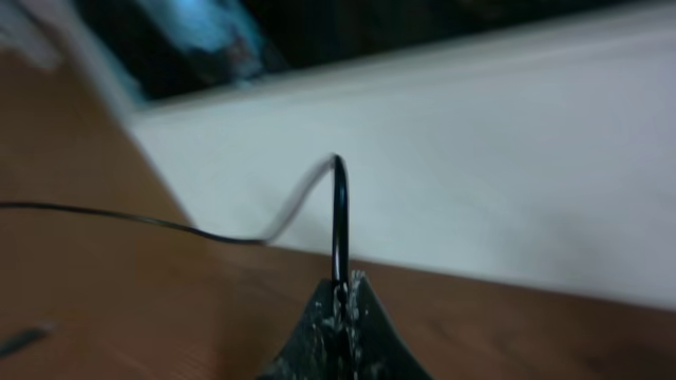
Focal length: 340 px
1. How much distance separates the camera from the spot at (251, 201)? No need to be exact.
77 cm
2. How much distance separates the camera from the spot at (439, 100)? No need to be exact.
44 cm
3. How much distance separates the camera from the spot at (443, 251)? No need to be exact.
59 cm
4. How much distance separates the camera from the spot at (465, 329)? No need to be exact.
52 cm
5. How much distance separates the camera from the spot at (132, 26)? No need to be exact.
67 cm
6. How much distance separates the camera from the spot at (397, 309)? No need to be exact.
59 cm
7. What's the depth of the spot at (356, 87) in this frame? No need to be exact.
48 cm
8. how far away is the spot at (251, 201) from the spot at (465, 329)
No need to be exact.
49 cm
